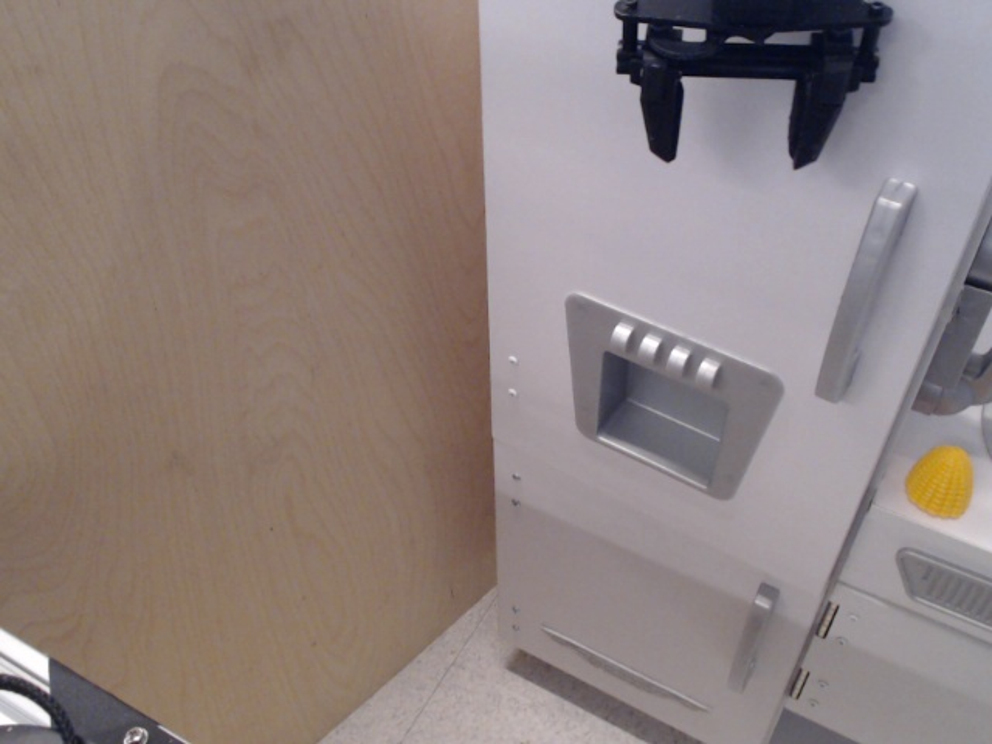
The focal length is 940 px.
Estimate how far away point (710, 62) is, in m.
0.377
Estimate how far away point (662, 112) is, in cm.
38.8
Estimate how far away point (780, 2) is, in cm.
34.5
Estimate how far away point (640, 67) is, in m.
0.384
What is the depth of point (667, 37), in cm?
37.3
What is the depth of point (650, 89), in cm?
38.0
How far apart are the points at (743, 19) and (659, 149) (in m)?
0.067
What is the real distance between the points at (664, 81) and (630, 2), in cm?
3.3
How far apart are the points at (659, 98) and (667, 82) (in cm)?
0.8
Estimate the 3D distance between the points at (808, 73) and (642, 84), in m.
0.064
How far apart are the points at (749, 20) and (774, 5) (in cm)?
1.0
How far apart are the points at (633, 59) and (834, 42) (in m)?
0.077
